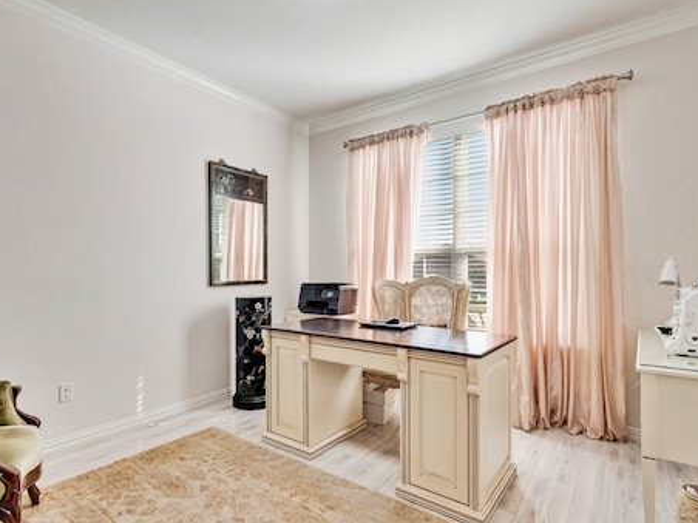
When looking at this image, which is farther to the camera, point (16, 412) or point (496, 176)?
point (496, 176)

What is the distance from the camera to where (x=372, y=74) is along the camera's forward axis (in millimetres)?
3409

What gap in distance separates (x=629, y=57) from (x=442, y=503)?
9.92 ft

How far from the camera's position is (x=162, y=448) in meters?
2.46

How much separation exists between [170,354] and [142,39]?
229 centimetres

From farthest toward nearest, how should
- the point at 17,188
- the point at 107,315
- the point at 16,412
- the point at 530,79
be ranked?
1. the point at 530,79
2. the point at 107,315
3. the point at 17,188
4. the point at 16,412

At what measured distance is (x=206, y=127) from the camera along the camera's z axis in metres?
3.39

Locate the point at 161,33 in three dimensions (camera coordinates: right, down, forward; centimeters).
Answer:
(-128, -154, 270)

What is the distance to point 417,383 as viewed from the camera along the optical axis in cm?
201

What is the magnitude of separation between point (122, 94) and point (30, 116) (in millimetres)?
643

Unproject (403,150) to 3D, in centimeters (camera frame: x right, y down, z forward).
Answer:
(48, -101, 376)

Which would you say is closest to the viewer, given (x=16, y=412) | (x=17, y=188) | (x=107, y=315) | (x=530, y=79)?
(x=16, y=412)

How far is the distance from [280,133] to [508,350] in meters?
3.08

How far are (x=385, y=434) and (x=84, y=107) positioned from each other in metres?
3.00

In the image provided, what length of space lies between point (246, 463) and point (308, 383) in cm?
58

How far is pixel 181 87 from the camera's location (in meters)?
3.19

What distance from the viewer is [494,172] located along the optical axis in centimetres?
326

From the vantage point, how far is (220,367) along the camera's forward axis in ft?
11.4

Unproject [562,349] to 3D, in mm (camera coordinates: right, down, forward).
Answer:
(1492, 626, 2948)

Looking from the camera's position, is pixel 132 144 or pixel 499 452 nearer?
pixel 499 452

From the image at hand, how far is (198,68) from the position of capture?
318cm

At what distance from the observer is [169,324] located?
306 centimetres

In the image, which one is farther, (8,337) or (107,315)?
(107,315)
